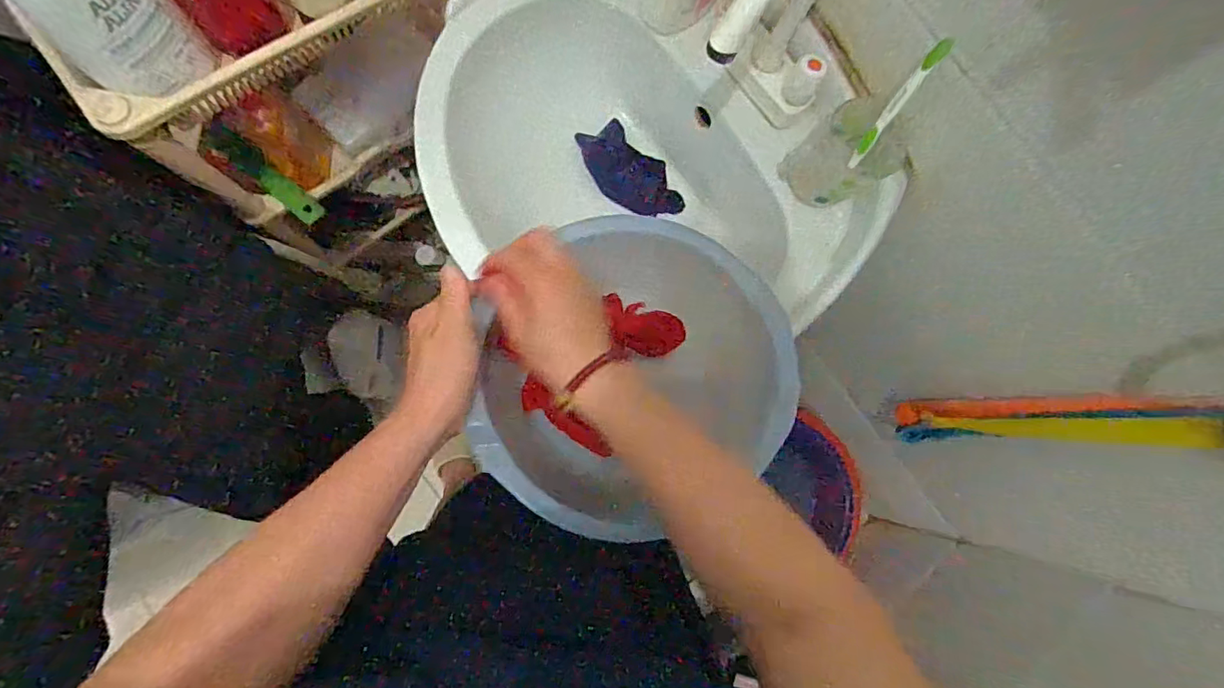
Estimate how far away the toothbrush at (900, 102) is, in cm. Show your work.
Edges: (951, 37), (847, 166)
Physical span across the view: about 16.0 cm
Span in the image = sqrt((951 - 847)^2 + (166 - 37)^2) = 166 px
Focal length: about 550 px
Depth = focal length * physical span / span in the image = 550 * 16.0 / 166 = 53.0 cm
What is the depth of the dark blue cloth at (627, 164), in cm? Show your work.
Edges: (582, 132), (672, 214)
Physical span across the view: about 16.8 cm
Span in the image = sqrt((672 - 582)^2 + (214 - 132)^2) = 122 px
Depth = focal length * physical span / span in the image = 550 * 16.8 / 122 = 75.7 cm
